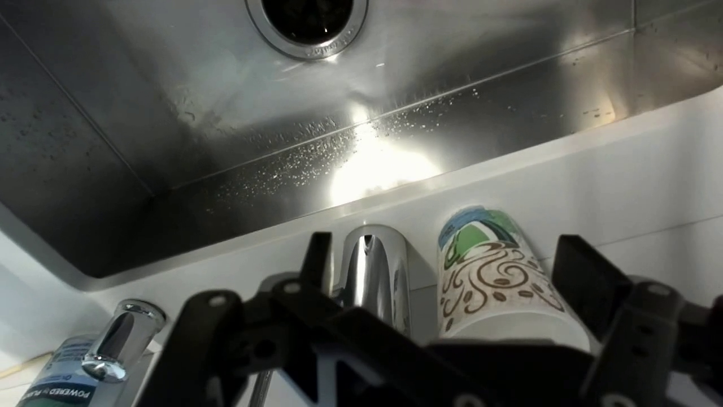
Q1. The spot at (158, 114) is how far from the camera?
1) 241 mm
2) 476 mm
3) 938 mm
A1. 2

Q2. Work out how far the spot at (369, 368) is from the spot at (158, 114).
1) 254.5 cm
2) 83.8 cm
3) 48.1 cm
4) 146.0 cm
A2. 3

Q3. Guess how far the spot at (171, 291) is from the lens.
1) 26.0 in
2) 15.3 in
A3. 2

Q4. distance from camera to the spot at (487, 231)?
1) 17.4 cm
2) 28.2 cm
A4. 2

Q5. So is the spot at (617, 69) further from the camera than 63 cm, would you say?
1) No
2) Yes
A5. 1

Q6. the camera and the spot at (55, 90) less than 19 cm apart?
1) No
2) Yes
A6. 1

